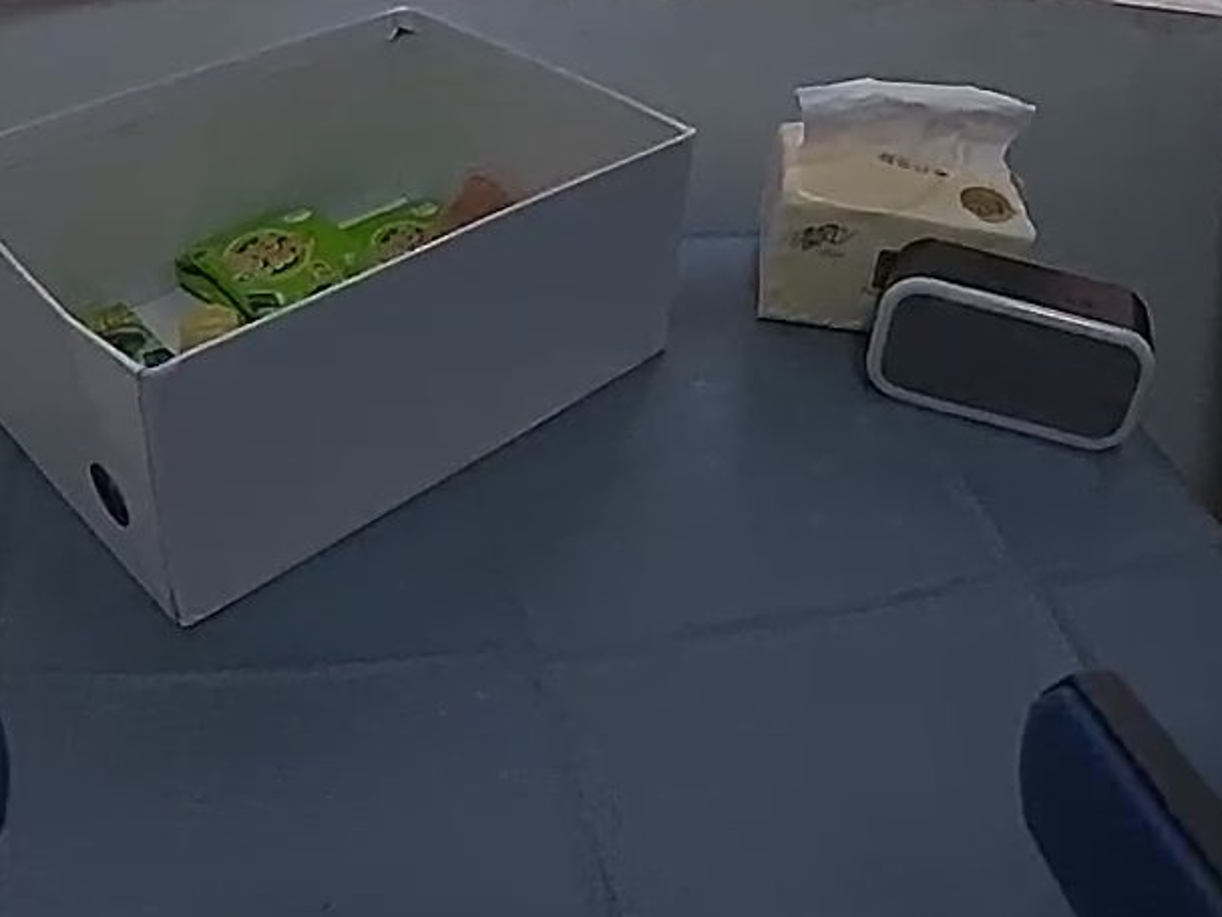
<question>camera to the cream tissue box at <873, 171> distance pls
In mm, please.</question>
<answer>611 mm.</answer>
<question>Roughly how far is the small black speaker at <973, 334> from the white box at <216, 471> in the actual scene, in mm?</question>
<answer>349 mm.</answer>
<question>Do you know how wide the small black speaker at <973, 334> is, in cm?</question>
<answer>8.0 cm.</answer>
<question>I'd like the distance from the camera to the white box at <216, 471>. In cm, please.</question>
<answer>41.7 cm.</answer>
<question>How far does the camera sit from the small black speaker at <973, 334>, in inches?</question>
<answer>21.9 in.</answer>
